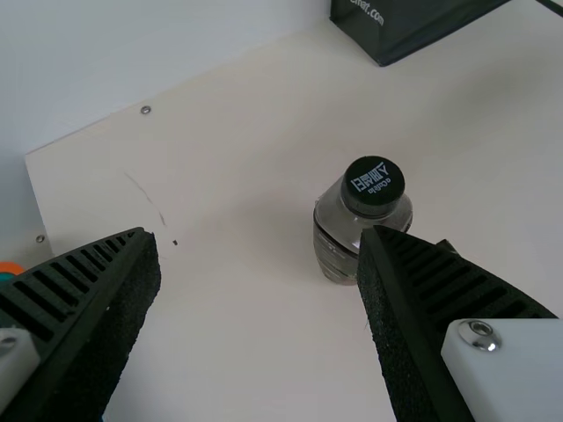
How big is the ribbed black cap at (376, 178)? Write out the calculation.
Actual size ≈ 4.1 cm
Edge pixels: (358, 214), (386, 159)
Apparent size = sqrt((386 - 358)^2 + (214 - 159)^2) = 62 px
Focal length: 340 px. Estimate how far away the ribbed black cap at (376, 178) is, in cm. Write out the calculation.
Depth = focal length * actual size / apparent size = 340 * 4.1 / 62 = 22.5 cm
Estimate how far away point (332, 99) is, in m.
0.464
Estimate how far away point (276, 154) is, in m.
0.431
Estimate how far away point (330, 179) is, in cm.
41.1
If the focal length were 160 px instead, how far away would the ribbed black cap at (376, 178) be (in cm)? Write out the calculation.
Depth = focal length * actual size / apparent size = 160 * 4.1 / 62 = 10.6 cm
